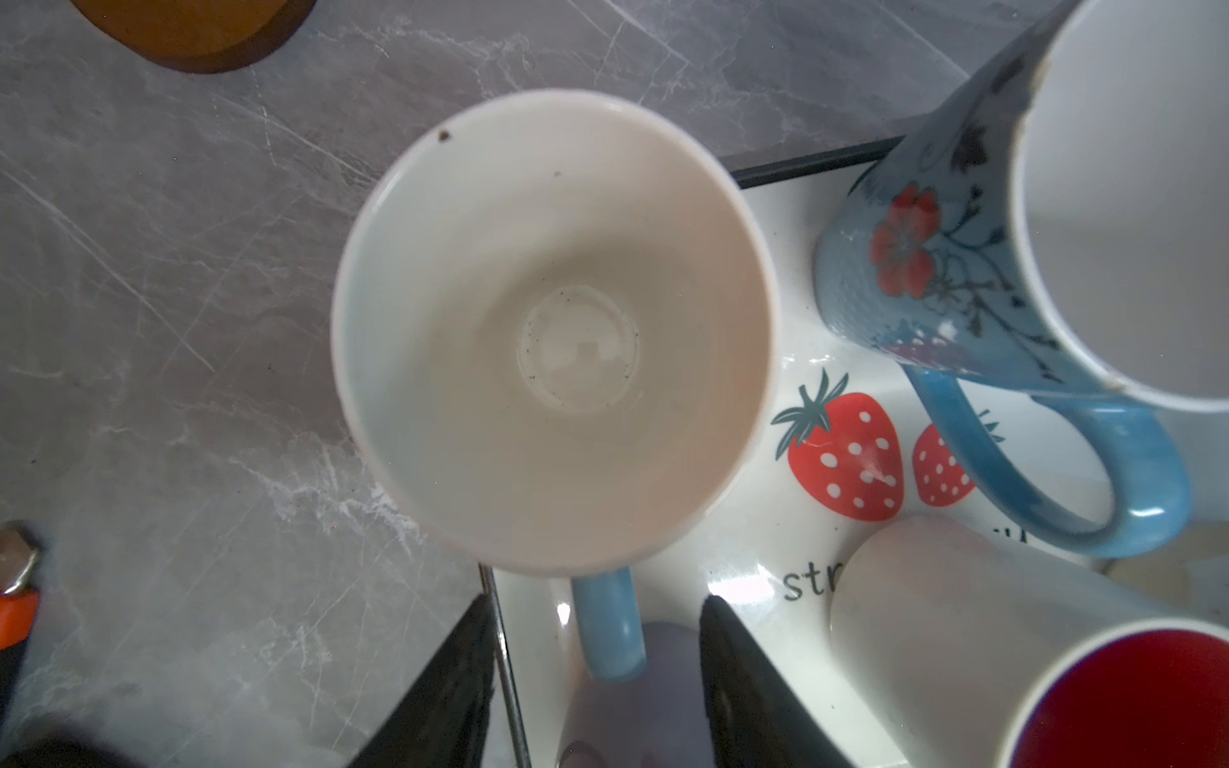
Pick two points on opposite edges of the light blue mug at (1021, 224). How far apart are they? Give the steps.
Real size ≈ 11.7 cm
Endpoints: (1021, 35), (1021, 525)
Size in pixels = 525 - 35 = 490 px
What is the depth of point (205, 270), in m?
0.186
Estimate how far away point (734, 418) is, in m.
0.087
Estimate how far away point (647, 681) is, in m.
0.151
